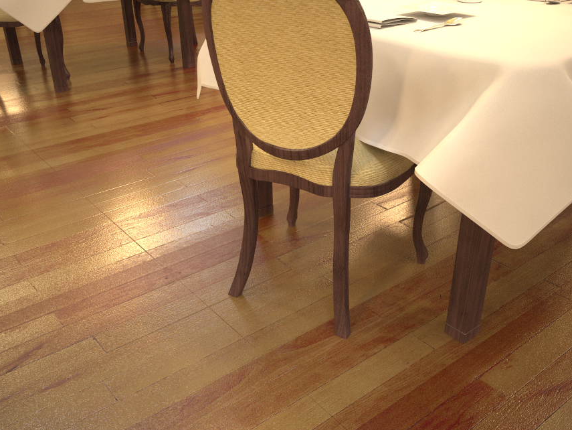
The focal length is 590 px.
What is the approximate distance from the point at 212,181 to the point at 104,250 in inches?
24.6

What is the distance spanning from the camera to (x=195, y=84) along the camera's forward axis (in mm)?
3813

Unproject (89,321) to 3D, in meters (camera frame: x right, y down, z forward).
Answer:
(-0.55, 0.30, 1.68)

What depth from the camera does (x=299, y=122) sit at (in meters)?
1.42

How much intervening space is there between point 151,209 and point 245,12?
1.13 meters

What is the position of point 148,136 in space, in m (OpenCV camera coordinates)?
(-0.69, -0.40, 2.99)

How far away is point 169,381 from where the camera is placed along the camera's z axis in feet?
4.82

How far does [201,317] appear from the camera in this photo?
1.69 m

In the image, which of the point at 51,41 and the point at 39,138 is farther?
the point at 51,41

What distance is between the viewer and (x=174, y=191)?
2.42 metres

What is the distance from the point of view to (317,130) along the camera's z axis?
1402 mm

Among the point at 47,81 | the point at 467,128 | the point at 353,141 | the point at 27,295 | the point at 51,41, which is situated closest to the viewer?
the point at 467,128

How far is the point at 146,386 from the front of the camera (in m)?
1.45

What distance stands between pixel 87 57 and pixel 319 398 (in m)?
3.83

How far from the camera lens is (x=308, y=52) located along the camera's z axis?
1.31 metres

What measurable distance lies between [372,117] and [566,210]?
1.13 metres

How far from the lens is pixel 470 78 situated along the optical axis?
4.14 ft

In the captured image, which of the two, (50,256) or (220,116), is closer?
(50,256)

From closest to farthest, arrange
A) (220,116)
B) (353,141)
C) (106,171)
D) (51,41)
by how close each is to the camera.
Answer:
1. (353,141)
2. (106,171)
3. (220,116)
4. (51,41)

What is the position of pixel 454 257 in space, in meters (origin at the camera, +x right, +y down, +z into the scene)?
(0.56, 0.14, 1.95)

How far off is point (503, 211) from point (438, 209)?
3.42 ft

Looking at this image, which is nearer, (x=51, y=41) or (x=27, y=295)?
(x=27, y=295)

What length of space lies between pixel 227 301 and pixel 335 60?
0.80 meters
